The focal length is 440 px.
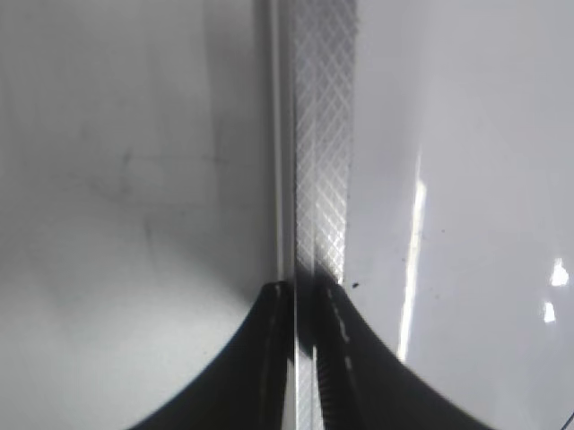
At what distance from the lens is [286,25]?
100 millimetres

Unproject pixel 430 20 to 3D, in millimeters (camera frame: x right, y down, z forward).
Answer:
(40, -51, 126)

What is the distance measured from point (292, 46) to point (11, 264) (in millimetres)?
82

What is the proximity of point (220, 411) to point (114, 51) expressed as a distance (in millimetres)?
73

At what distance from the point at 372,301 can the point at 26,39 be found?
0.113 metres

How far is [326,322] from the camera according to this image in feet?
0.318

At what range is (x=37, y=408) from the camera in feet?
0.393

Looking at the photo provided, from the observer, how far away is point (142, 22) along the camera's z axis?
9.2cm

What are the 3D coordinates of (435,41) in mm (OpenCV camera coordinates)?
(43, -46, 129)

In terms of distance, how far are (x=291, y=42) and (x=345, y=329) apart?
6.4cm

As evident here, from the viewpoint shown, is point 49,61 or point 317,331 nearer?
point 49,61

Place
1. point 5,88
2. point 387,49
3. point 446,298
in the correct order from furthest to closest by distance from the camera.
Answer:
point 446,298
point 387,49
point 5,88

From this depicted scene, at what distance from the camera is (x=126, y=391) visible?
0.126 m

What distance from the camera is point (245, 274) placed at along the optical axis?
4.82 inches

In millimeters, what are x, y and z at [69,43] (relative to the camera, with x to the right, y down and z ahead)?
(-44, -32, 90)

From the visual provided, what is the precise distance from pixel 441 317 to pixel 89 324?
123 mm

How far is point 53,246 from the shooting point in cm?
10.4

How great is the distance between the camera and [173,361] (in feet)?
0.419

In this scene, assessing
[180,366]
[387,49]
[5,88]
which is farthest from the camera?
[180,366]

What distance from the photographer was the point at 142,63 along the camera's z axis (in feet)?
0.313

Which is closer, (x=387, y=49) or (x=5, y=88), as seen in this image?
(x=5, y=88)

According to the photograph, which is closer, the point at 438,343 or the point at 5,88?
the point at 5,88

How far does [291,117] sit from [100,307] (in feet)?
0.224
